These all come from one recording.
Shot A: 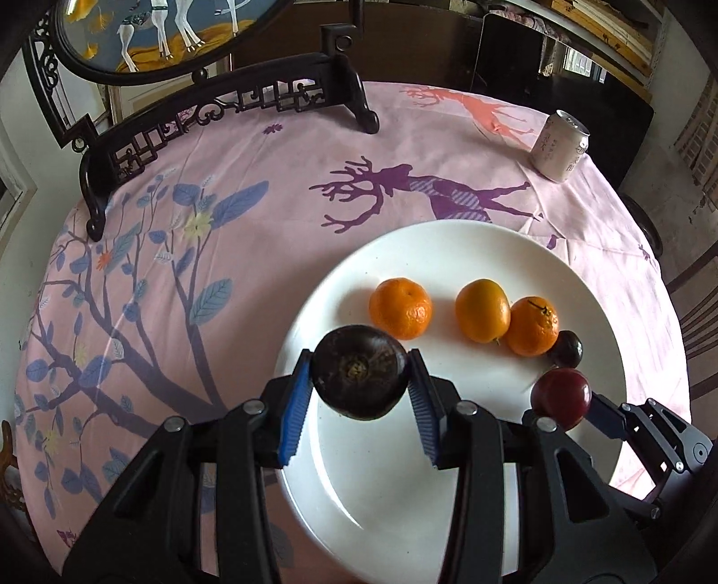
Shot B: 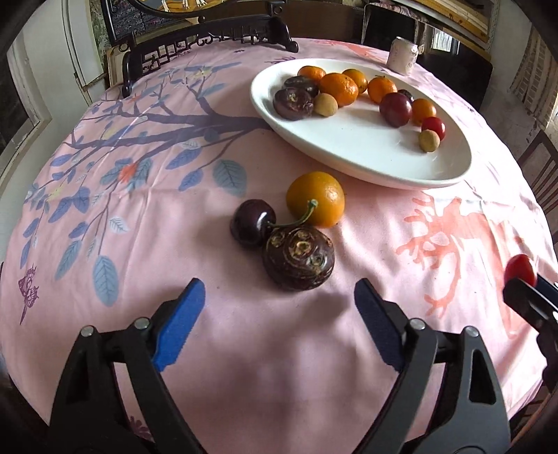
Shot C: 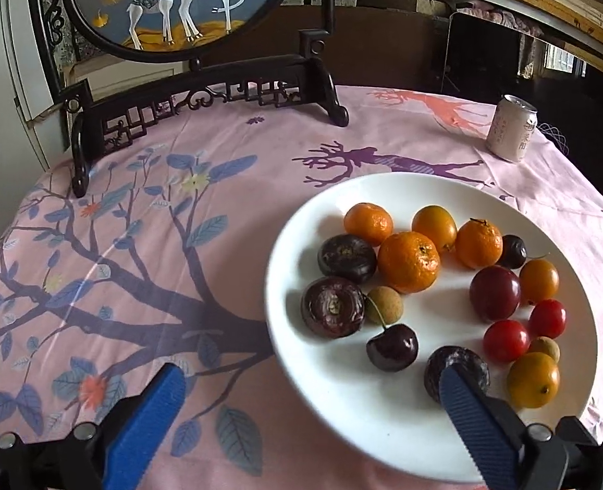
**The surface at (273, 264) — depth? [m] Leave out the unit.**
0.203

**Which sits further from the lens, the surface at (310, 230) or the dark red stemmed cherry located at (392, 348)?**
surface at (310, 230)

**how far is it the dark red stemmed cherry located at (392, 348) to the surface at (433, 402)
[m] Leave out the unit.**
0.045

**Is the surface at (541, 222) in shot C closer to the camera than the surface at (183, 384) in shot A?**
No

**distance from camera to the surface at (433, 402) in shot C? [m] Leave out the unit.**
0.163

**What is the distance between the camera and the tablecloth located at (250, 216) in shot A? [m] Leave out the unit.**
0.221

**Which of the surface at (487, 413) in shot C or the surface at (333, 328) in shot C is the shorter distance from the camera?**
surface at (487, 413) in shot C

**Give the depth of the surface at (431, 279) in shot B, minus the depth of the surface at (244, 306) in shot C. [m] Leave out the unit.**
-0.099

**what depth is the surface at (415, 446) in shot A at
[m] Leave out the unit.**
0.141

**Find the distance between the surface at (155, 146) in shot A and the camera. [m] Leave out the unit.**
0.245

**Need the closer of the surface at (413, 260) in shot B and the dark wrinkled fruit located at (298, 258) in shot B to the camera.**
dark wrinkled fruit located at (298, 258) in shot B

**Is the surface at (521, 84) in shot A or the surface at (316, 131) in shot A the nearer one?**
surface at (316, 131) in shot A

